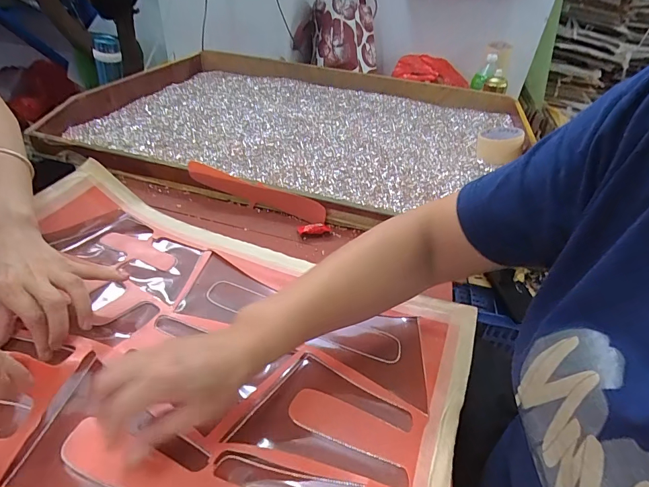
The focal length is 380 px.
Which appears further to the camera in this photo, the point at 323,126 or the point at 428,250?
the point at 323,126

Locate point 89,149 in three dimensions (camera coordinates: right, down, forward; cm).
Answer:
(-40.3, -16.1, 64.5)

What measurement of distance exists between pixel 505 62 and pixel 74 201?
1292 mm

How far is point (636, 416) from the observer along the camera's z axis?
0.192 meters

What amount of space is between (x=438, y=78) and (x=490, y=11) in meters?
0.227

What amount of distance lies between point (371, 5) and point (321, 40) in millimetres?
229

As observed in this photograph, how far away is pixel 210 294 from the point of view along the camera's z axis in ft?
1.497

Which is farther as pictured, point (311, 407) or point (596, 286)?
point (311, 407)

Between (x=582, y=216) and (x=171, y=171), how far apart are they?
56.8cm

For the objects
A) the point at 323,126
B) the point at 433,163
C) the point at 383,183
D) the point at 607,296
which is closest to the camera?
the point at 607,296

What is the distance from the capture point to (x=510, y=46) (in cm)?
122.2

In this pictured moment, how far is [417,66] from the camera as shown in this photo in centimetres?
126.7

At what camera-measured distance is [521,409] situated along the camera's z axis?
28.0cm

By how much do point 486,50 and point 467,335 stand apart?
3.776 ft

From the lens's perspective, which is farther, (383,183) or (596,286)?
(383,183)

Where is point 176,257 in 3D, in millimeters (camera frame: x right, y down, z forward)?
(-197, 18, 499)

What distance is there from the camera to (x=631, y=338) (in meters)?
0.220

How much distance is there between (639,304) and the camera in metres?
0.219

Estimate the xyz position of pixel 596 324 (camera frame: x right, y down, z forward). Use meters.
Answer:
(0.174, 0.052, 0.241)

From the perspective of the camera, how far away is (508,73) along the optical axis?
126.4cm

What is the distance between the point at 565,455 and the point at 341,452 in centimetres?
17.2

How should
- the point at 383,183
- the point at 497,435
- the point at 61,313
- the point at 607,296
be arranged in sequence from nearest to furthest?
the point at 607,296 < the point at 61,313 < the point at 497,435 < the point at 383,183

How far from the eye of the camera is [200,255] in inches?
19.85
